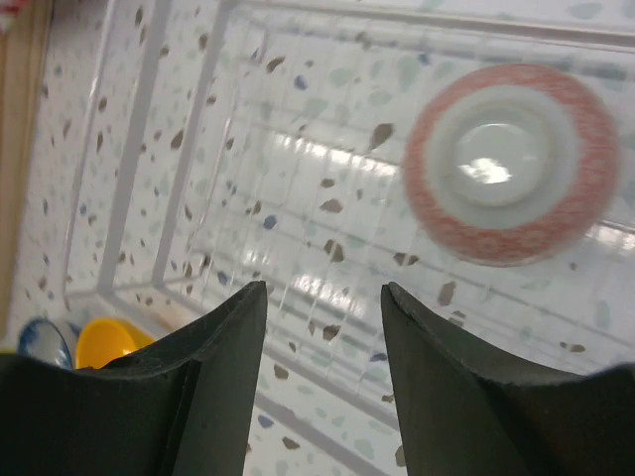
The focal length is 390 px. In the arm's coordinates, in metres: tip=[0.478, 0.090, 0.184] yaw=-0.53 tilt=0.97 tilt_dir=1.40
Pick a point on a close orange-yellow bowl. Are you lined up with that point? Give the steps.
Close orange-yellow bowl: at (109, 337)
Where the gripper would land, going straight down: (426, 268)
Error right in the image ≈ -0.339 m
Error up in the image ≈ -0.083 m
Image right, in the arm's axes = (cos(yaw), sin(yaw)) = (cos(-0.53), sin(-0.53)) = (0.863, -0.506)
Image up, in the arm's axes = (-sin(yaw), cos(yaw)) = (0.506, 0.863)
Move = error right × image right + error up × image up = -0.339 × (0.863, -0.506) + (-0.083) × (0.506, 0.863) = (-0.335, 0.100) m
Target = tip + move = (0.478, 0.090) + (-0.335, 0.100) = (0.143, 0.190) m
Length of the move = √((-0.335)² + 0.100²) = 0.350 m
Lined up (within 0.02 m)? 0.350 ≥ 0.02, so no
